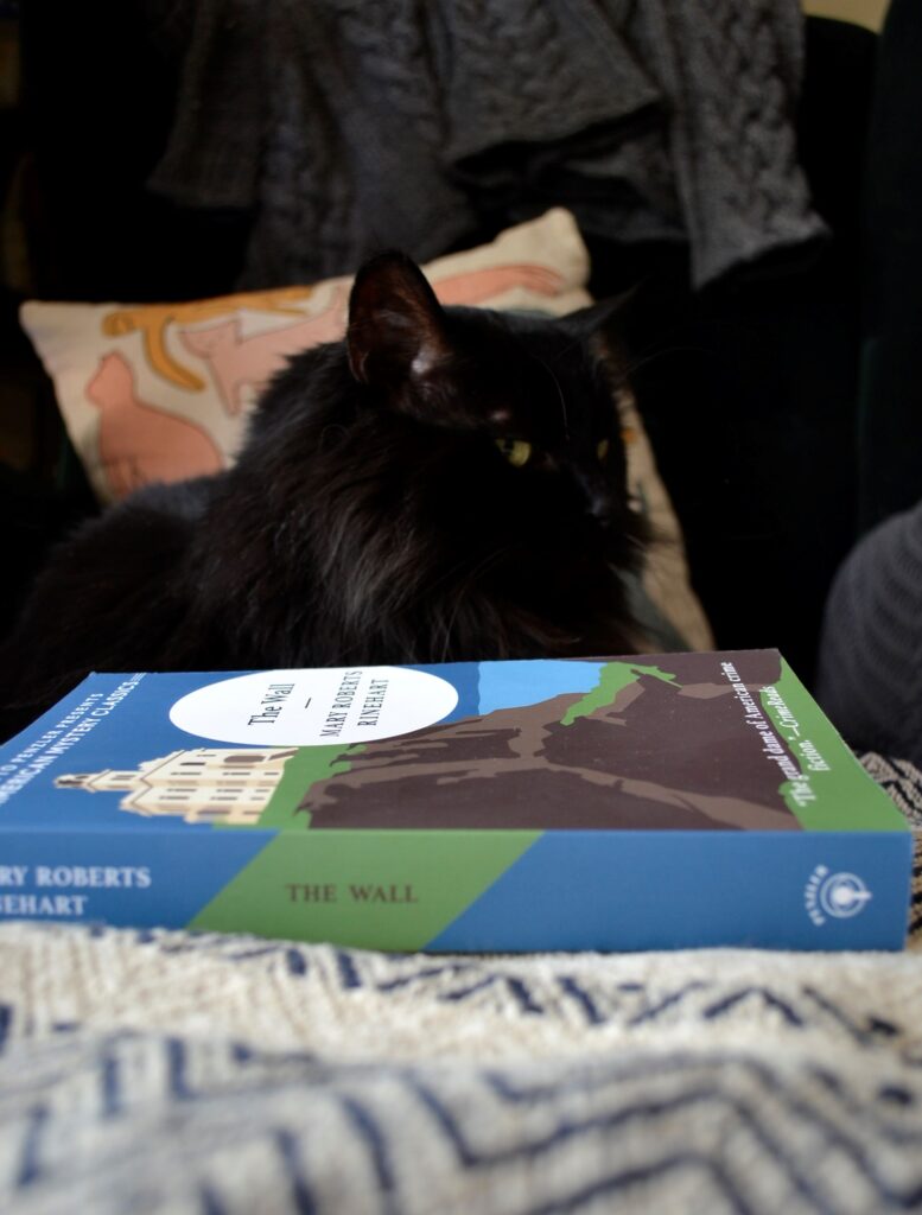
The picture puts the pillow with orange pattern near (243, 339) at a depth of 85.4 cm.
